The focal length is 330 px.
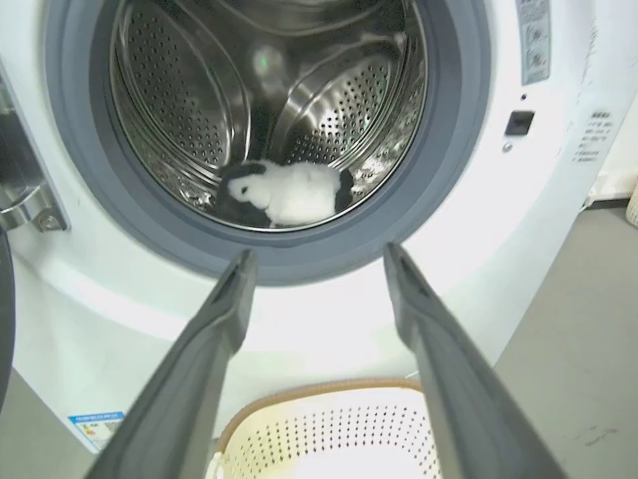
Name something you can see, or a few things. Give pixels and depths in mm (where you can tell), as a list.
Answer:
- perforated steel drum [183,99]
- plush laundry [288,195]: 472 mm
- grey rubber ring [82,167]

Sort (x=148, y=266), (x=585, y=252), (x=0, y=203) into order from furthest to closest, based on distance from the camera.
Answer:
1. (x=585, y=252)
2. (x=148, y=266)
3. (x=0, y=203)

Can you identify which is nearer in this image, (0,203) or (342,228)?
(0,203)

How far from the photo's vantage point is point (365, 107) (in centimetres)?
57.6

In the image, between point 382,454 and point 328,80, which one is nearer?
point 382,454

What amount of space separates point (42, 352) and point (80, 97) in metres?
0.27

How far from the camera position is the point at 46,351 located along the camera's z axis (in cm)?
32.8

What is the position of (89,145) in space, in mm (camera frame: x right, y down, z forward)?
(-175, -71, 240)

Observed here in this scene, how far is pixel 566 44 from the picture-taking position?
0.810 ft

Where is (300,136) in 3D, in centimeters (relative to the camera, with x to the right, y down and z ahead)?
(-3.7, -19.3, 60.2)

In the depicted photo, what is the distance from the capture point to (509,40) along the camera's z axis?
245mm

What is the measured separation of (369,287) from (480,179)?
0.16 metres

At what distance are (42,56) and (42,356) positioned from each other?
294mm

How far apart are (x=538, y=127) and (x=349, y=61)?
0.37 m

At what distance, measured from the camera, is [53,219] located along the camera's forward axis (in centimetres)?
26.6

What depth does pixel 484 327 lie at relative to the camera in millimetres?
428

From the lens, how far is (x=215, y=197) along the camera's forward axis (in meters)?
0.48

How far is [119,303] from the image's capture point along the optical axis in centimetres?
32.3
